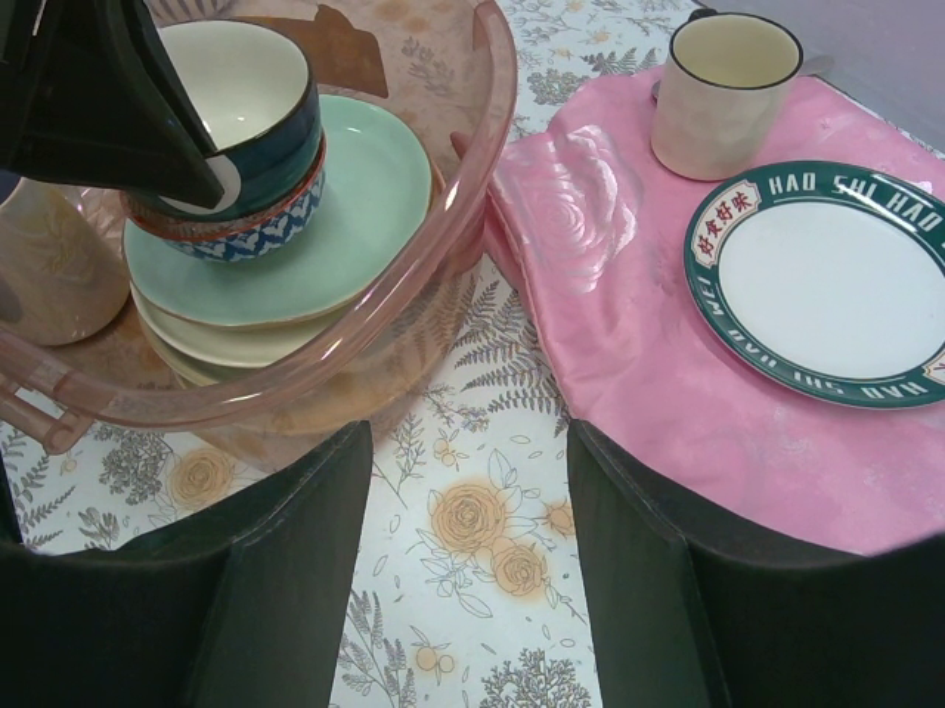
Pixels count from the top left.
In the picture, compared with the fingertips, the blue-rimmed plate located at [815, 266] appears higher.
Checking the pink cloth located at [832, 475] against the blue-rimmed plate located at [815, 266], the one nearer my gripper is the pink cloth.
